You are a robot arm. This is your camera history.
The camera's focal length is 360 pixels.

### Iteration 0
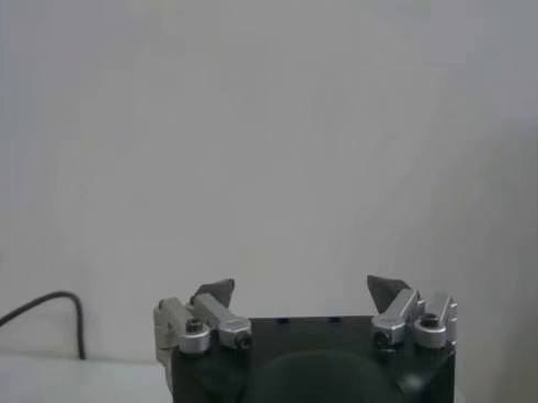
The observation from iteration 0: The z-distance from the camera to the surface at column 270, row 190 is 441 mm.

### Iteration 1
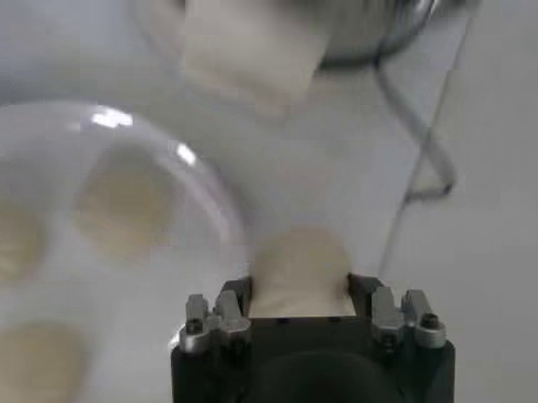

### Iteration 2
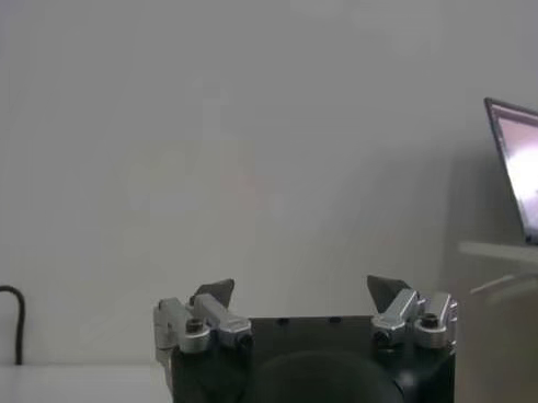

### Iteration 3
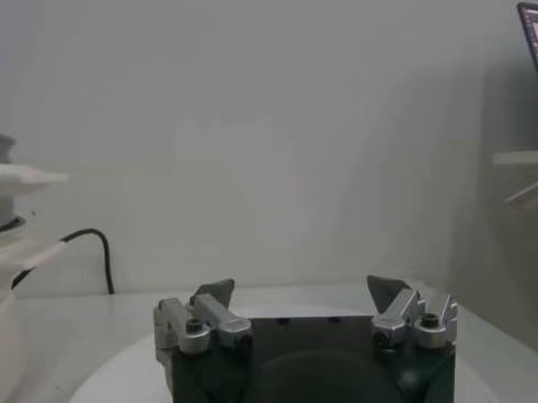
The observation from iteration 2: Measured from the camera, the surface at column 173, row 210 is 521 mm away.
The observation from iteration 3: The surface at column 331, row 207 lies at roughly 592 mm from the camera.
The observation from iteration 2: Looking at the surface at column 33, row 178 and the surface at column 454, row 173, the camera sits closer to the surface at column 33, row 178.
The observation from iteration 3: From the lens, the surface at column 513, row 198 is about 497 mm away.
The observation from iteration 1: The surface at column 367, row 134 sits 451 mm from the camera.
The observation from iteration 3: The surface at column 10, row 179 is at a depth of 253 mm.
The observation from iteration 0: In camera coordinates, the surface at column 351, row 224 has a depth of 447 mm.
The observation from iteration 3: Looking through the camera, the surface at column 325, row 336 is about 150 mm away.
